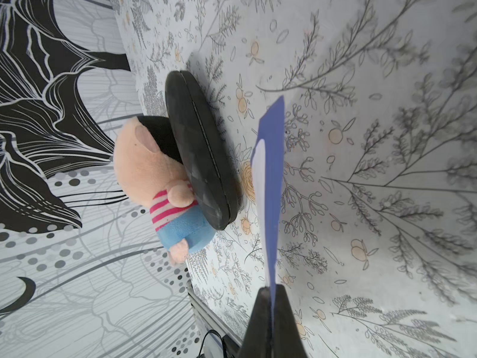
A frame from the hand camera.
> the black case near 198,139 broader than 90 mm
no
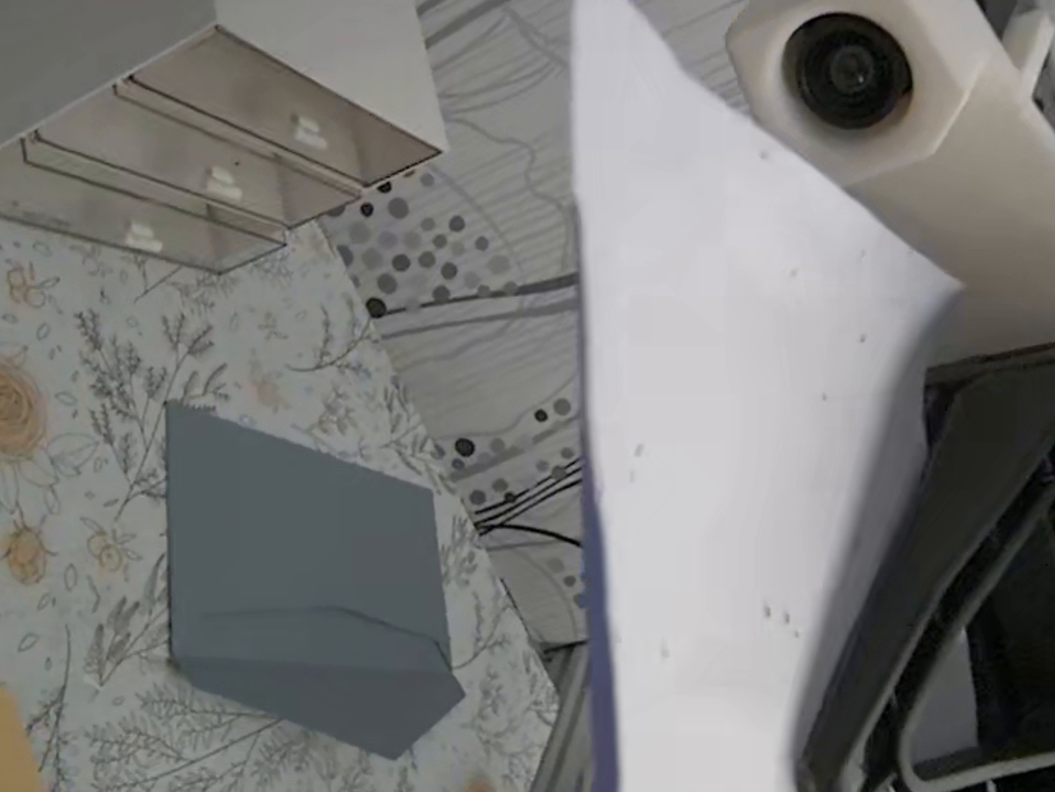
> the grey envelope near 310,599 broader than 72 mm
yes
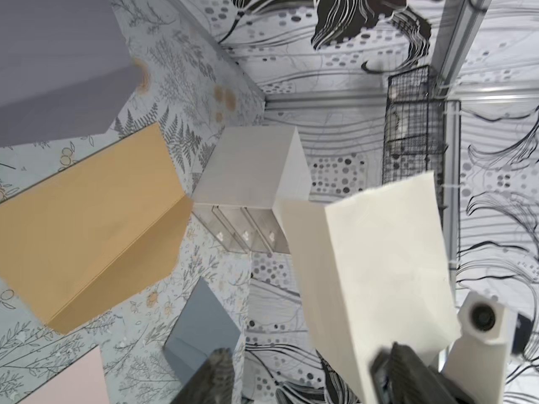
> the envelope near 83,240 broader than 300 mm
no
